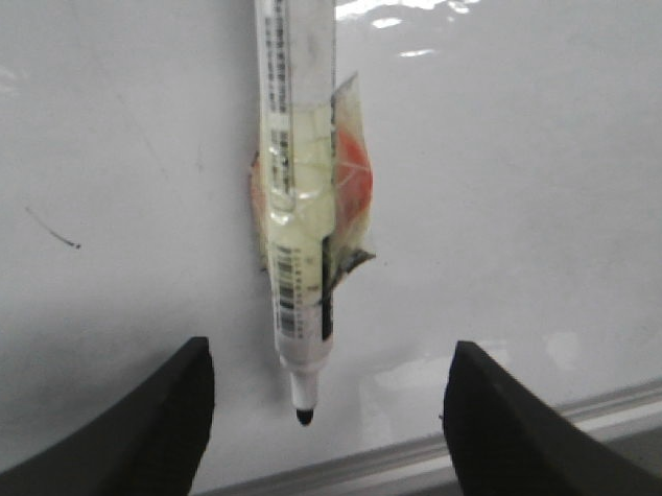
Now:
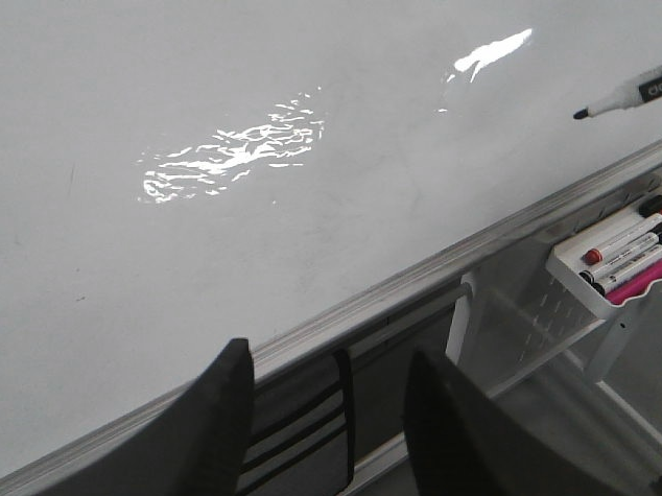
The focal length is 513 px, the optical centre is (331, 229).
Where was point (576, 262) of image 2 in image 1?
out of view
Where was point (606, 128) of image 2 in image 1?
out of view
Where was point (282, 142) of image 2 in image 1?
out of view
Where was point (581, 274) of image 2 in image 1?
out of view
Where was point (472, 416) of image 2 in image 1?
on the gripper
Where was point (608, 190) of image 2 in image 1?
out of view
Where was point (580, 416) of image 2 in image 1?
out of view
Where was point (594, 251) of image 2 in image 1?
out of view
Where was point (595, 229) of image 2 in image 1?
out of view
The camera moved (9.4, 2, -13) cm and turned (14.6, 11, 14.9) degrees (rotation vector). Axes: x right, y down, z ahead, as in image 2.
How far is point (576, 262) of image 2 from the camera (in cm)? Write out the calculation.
Same point in image 1: out of view, so can't triangulate
Depth by eye ≈ 53.4 cm
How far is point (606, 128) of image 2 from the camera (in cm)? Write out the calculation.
Same point in image 1: out of view, so can't triangulate
Depth by eye ≈ 39.9 cm
